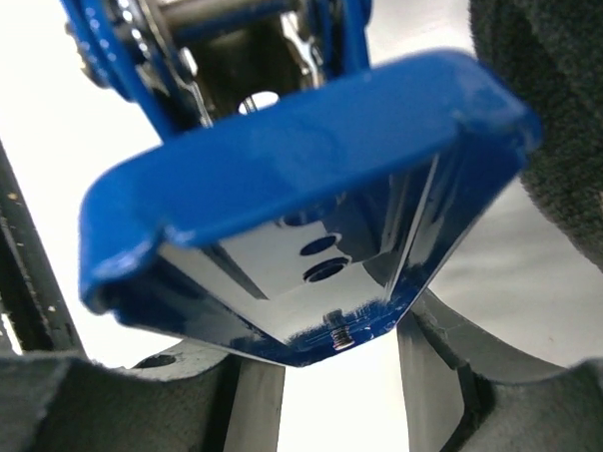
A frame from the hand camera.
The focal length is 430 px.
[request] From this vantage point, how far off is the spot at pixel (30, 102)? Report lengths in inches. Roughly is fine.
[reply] It's roughly 9 inches from the lens.
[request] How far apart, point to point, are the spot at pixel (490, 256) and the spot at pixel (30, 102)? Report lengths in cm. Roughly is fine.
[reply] They're about 23 centimetres apart.
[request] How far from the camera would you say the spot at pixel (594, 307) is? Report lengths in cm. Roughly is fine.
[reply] The spot at pixel (594, 307) sits about 16 centimetres away.
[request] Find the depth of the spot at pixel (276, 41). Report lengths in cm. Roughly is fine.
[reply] About 6 centimetres from the camera.
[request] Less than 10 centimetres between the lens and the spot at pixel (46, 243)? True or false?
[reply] false
